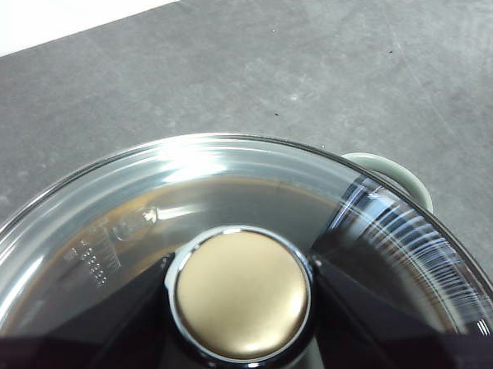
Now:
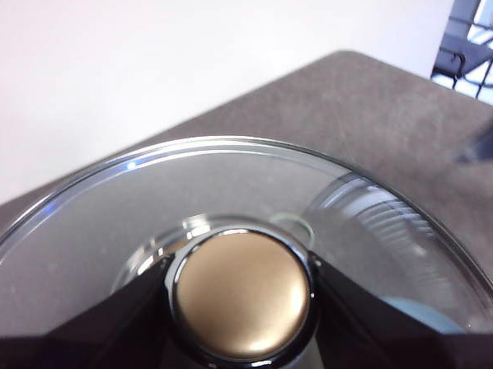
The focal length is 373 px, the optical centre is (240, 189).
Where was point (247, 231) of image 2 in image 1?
moved
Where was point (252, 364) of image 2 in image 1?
moved
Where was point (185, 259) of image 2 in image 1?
moved
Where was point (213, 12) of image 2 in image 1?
out of view
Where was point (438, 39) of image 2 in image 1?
out of view
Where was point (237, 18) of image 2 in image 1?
out of view
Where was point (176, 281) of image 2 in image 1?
moved
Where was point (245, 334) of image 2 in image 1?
moved
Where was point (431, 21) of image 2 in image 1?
out of view
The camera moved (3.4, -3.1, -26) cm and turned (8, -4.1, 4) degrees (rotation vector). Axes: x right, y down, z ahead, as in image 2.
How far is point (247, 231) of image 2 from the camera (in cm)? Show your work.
Same point in image 1: it moved, so can't triangulate
Estimated depth ~ 11.1 cm
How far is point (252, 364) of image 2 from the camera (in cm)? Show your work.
Same point in image 1: it moved, so can't triangulate
Estimated depth ~ 8.8 cm
